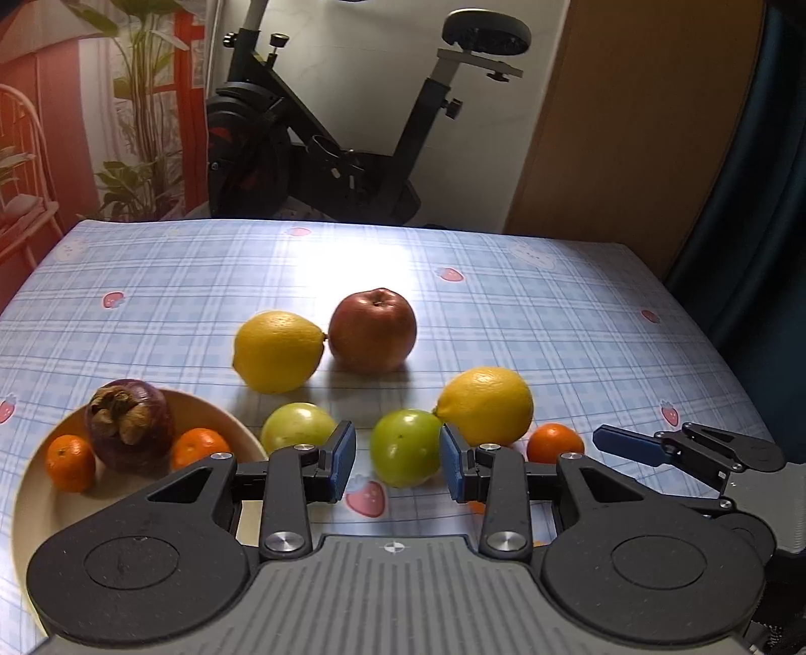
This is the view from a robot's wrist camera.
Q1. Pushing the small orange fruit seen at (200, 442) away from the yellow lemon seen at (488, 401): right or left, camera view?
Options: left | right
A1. left

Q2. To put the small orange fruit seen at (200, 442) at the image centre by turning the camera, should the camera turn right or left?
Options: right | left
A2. left

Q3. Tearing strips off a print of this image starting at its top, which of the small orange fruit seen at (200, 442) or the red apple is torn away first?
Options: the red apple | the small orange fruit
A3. the red apple

